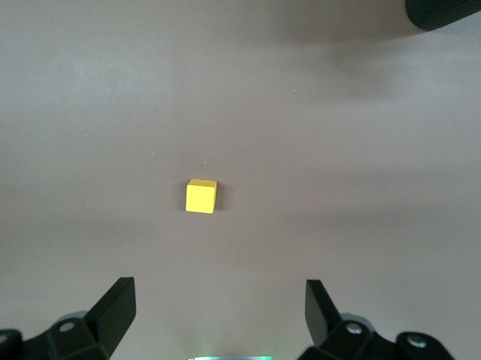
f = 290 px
How far does the hand need to go straight ahead to be even with the block @ (x=200, y=196)?
A. 4.5 centimeters B. 36.2 centimeters C. 9.0 centimeters D. 18.1 centimeters
B

Could you work out how far sideways the hand must move to line up with the block @ (x=200, y=196)?
A. 6.1 centimeters left B. 6.1 centimeters right
A

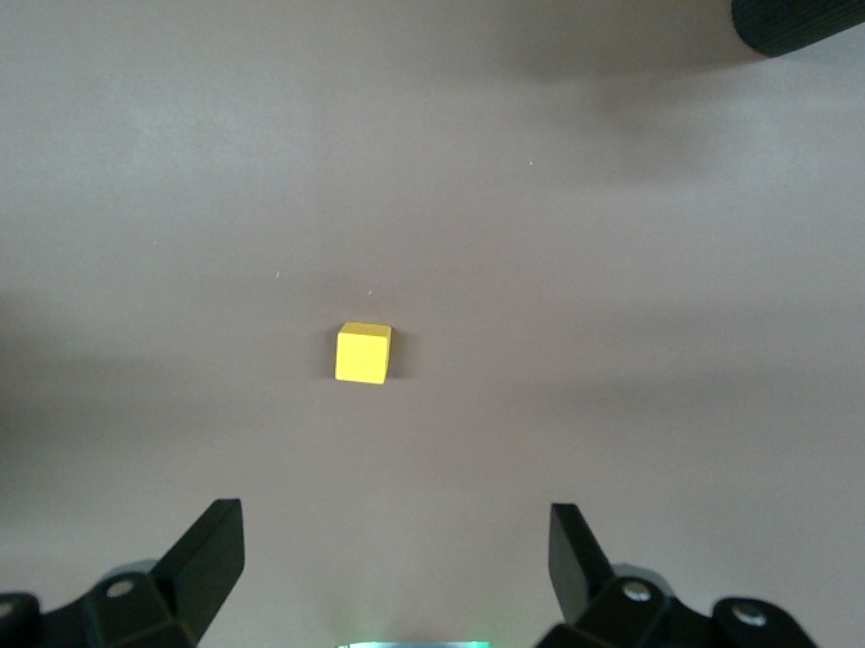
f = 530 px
How far does the hand need to go straight ahead to be even with the yellow block @ (x=362, y=351)?
A. 180.2 centimeters B. 105.5 centimeters C. 61.7 centimeters D. 36.1 centimeters
D

Could you work out how far sideways the hand must move to line up with the yellow block @ (x=362, y=351)?
A. 5.9 centimeters right B. 5.9 centimeters left
B

